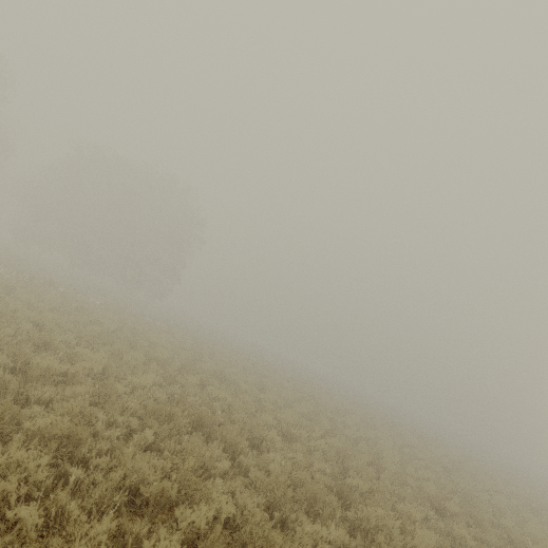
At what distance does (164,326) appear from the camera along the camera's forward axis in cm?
2416

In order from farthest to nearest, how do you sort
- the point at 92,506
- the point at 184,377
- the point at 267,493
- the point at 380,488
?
the point at 184,377 > the point at 380,488 > the point at 267,493 > the point at 92,506

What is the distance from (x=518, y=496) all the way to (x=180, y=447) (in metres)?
21.6

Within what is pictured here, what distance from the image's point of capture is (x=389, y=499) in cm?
829

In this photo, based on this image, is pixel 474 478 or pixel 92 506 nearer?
pixel 92 506

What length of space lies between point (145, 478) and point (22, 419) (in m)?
2.18

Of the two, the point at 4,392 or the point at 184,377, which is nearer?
the point at 4,392

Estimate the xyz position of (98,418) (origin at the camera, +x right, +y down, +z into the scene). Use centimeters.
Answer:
(-341, 284, 652)

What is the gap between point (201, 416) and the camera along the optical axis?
8.24 meters

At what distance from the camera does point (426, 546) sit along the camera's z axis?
663 cm

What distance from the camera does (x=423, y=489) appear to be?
11.1 m

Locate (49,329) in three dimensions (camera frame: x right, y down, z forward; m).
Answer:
(-7.10, 1.80, 10.71)

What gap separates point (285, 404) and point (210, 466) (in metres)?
9.50

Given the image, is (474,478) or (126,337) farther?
(474,478)

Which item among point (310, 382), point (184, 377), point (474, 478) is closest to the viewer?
point (184, 377)

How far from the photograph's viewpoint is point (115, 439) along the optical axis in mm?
5926

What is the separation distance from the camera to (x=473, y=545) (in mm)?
7493
